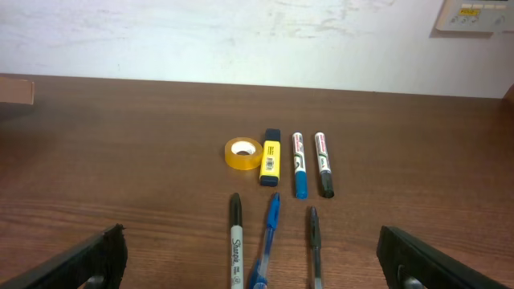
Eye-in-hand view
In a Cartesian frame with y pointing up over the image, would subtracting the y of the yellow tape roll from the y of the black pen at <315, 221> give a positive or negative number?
Negative

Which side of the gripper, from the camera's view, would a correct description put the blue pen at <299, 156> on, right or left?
Right

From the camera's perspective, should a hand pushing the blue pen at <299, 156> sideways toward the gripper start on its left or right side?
Right

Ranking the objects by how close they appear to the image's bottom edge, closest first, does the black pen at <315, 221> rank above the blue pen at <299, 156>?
Yes

